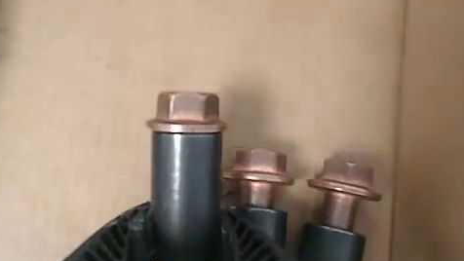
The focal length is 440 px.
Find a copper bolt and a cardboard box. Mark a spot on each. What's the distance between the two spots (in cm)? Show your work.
Copper bolt: pixel (344, 179), depth ≈ 14.5 cm
Cardboard box: pixel (342, 33), depth ≈ 17.0 cm
Offset across the image ≈ 5.5 cm
Depth offset = 17.0 − 14.5 = 2.5 cm
Total distance = √(offset across the image² + depth offset²) = √(5.5² + 2.5²) = 6.0 cm
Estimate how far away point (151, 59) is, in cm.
16.9
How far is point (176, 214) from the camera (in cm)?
11.6
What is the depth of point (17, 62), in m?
0.169
